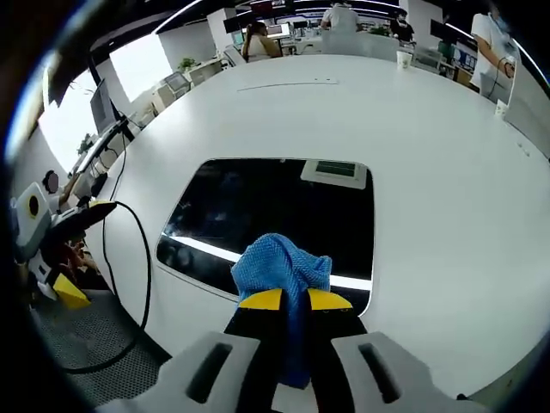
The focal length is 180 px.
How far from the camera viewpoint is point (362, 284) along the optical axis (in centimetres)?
12.0

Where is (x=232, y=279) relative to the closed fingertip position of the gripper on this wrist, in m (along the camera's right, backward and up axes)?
(-0.056, -0.015, -0.004)

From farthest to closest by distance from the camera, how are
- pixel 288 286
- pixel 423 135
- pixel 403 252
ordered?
1. pixel 423 135
2. pixel 403 252
3. pixel 288 286

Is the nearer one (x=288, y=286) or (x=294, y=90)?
(x=288, y=286)

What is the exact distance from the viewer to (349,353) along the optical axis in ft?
0.16

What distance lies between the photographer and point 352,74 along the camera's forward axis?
0.41 meters

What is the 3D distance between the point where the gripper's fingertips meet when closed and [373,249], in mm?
66

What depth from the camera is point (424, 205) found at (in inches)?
5.78

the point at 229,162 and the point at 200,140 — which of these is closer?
the point at 229,162

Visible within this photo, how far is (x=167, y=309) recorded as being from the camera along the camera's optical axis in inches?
5.32

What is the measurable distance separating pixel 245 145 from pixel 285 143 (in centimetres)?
6.2

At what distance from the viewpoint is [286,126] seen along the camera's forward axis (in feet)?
0.87

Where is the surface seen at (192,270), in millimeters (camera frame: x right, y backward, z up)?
(-90, -152, -59)

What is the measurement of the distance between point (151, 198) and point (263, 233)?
0.704 feet

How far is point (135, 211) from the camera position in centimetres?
23.0

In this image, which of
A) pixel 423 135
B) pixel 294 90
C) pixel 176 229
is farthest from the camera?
pixel 294 90

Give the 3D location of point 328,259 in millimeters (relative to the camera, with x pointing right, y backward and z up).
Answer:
(29, -115, -33)

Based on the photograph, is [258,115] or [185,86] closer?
[258,115]

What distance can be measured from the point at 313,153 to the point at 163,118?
0.65 m

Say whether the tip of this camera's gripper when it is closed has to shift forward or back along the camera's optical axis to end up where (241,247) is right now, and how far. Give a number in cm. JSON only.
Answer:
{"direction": "forward", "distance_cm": 3.0}

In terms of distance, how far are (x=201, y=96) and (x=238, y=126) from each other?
43.9 centimetres

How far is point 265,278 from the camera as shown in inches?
4.28

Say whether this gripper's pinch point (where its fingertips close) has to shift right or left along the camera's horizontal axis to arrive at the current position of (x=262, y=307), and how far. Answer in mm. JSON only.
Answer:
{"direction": "left", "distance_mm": 22}

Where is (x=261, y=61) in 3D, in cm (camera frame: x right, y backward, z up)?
(-13.5, -80.3, 88.2)

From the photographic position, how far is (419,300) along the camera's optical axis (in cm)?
10.4

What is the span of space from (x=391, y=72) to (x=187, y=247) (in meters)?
0.78

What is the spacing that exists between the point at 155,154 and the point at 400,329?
0.51 meters
